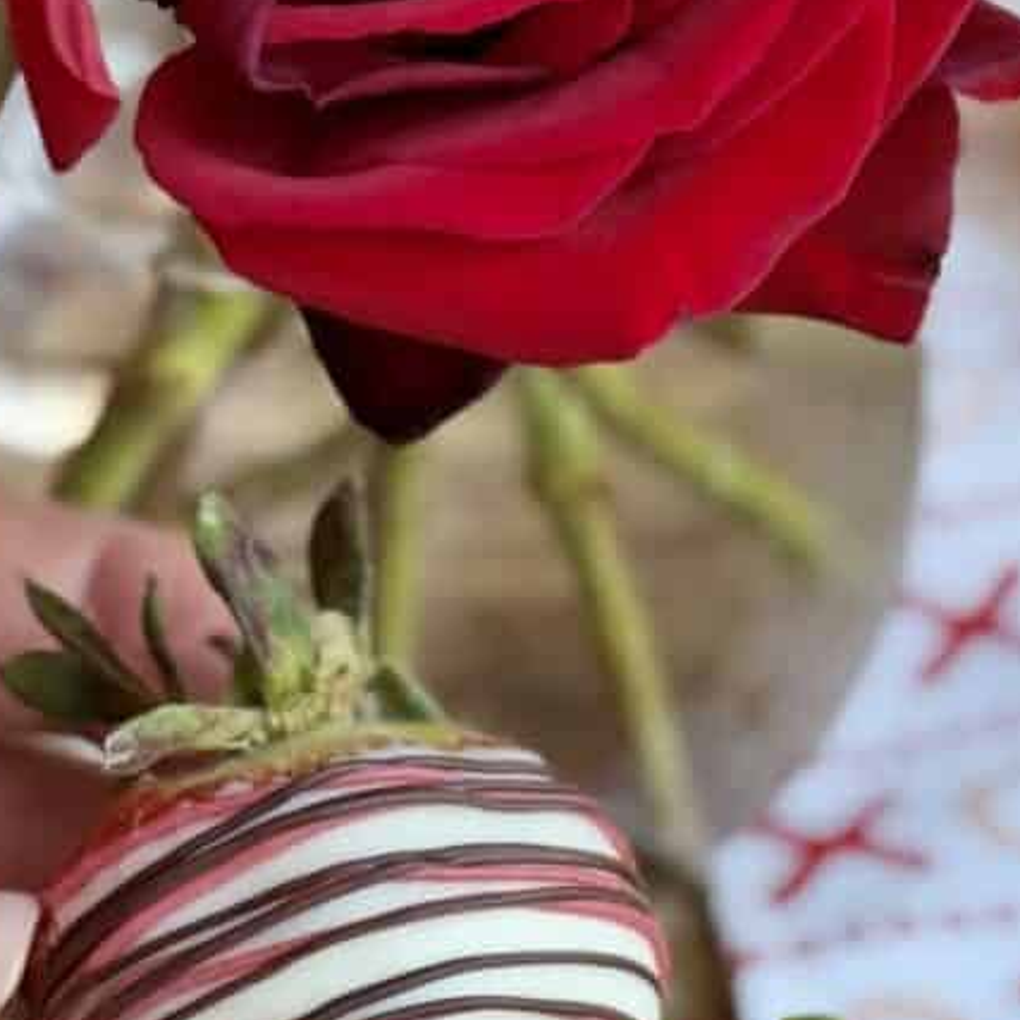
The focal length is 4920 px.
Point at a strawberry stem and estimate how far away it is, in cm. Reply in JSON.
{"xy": [266, 655], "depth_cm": 33.3}
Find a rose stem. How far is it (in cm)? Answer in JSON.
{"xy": [610, 603], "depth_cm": 42.6}
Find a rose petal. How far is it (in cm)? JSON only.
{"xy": [400, 376], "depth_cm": 31.8}
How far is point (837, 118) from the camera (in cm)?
29.9
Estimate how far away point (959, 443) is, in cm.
48.9
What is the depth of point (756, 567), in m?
0.459
